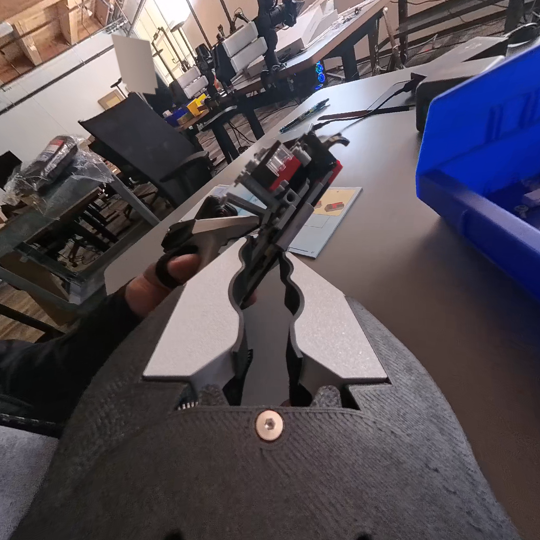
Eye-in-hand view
Which is further into the scene, the surface at (6, 302) or the surface at (168, 323)? The surface at (6, 302)
In this picture, how far from the camera is the surface at (171, 367)? Report lengths in cm. 6.6 centimeters
How far is the surface at (168, 323) from the surface at (45, 377)? Report lengths in cm. 31.4 centimeters
So how far away from us is the surface at (419, 423) in this picture? Report lengths in cm. 5.6 centimeters
